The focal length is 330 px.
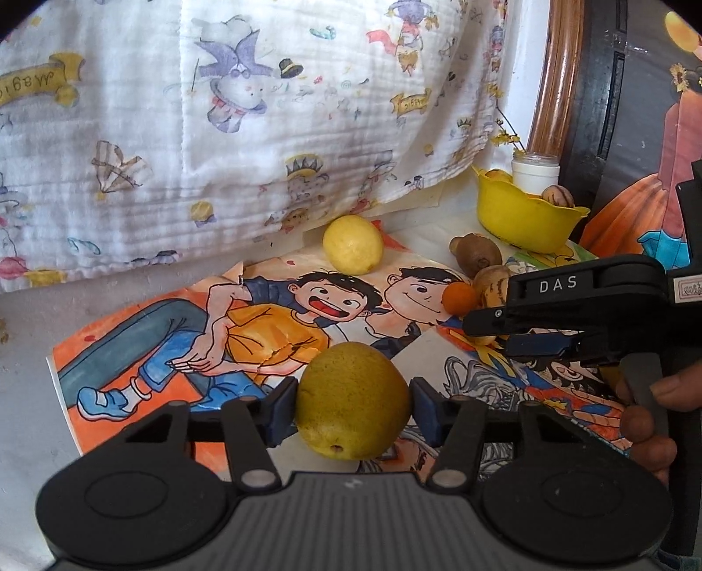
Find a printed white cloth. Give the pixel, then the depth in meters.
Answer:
(220,131), 0.160 meters

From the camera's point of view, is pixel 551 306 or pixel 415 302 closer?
pixel 551 306

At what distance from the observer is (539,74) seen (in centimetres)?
45.7

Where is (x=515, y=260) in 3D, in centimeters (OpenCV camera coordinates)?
(23.3, -6.4, 42.6)

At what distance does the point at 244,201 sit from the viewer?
19.9 centimetres

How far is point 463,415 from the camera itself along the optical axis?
88mm

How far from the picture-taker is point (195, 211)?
17.8 centimetres

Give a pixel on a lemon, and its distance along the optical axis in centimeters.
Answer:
(353, 243), 29.1 centimeters

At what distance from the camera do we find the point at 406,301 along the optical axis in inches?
11.71

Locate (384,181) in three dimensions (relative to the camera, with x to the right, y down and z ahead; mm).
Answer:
(33, -133, 331)

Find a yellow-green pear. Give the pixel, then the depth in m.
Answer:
(353, 400), 0.123 m

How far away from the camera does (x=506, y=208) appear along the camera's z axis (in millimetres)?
442

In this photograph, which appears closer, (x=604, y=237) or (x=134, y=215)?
(x=134, y=215)

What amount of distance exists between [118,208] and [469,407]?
19.4cm

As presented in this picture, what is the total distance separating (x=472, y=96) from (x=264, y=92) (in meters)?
0.346

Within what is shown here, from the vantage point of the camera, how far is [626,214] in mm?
603

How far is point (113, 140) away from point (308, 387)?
16.2 cm

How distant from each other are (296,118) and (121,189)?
0.396 ft

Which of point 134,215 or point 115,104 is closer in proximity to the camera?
point 115,104

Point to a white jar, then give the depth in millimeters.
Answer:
(535, 173), 413 millimeters

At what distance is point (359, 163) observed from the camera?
0.263 meters
